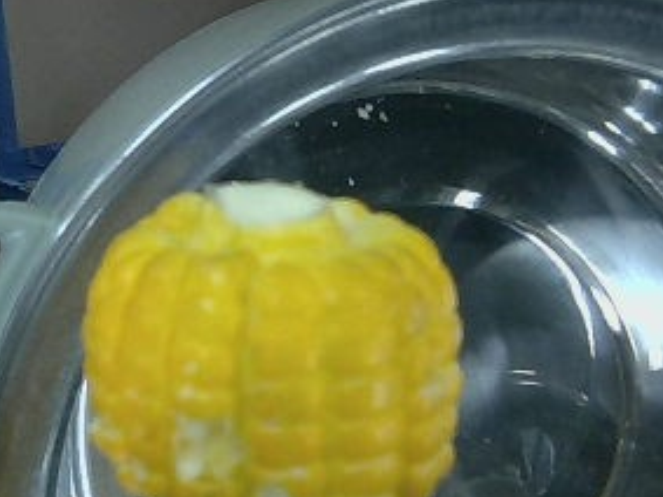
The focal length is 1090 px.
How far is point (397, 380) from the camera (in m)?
0.122
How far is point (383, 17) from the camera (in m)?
0.210
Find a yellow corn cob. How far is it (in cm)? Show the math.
Position in the image: (272, 334)
Opposite edges: (94, 440), (450, 440)
Span in the image = 450 - 94 = 356 px
Real span ≈ 4.2 cm
Distance = focal length * real span / span in the image = 1090 * 4.2 / 356 = 12.9 cm
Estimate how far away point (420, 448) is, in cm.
12.5
